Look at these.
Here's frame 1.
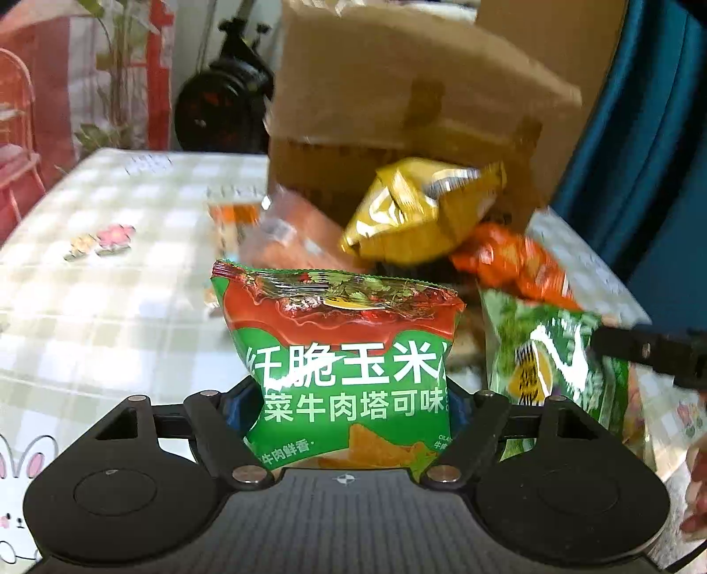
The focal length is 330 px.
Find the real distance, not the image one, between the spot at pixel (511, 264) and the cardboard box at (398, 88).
About 17.3cm
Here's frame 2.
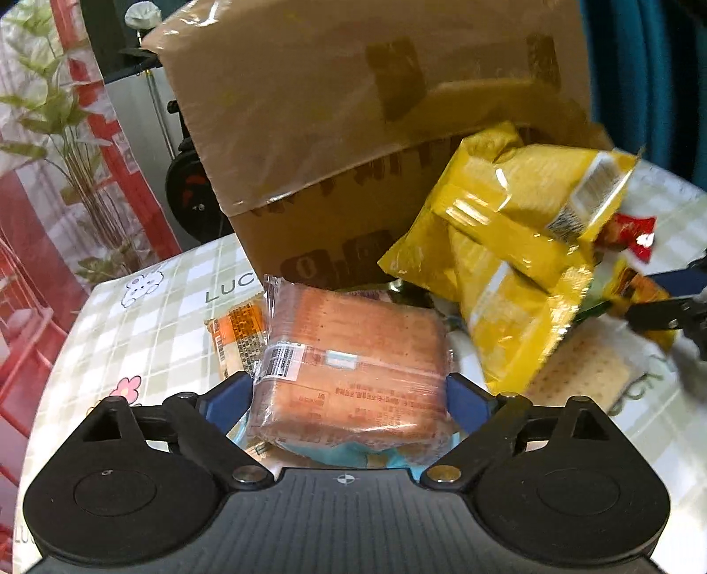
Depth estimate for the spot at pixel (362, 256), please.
About 23.1cm
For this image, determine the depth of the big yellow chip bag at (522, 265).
About 11.8cm
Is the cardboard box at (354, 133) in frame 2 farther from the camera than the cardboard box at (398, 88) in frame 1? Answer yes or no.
No
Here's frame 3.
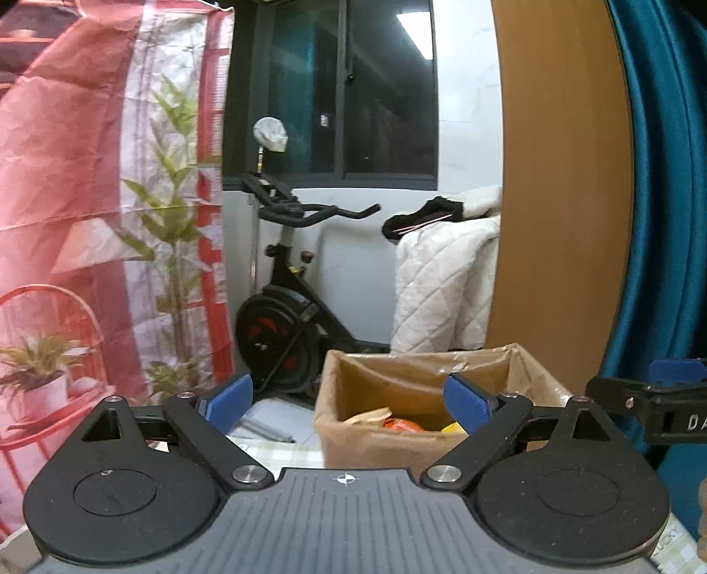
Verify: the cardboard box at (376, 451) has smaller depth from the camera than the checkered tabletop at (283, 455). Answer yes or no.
Yes
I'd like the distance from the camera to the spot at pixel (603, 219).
About 53.4cm
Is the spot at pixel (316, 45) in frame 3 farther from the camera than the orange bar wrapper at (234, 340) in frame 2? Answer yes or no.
Yes
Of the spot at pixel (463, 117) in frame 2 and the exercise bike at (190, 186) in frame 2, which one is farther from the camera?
The exercise bike at (190, 186) in frame 2
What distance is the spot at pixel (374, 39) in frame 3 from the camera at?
About 130.5cm
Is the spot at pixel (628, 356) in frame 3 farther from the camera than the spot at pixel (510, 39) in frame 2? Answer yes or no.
Yes
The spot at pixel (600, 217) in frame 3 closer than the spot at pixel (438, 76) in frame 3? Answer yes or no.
Yes
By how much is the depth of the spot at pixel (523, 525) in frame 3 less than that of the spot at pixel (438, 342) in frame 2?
11.6cm
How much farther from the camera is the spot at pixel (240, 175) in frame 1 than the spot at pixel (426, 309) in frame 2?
24.3cm
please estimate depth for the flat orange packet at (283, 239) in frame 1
About 22.8cm
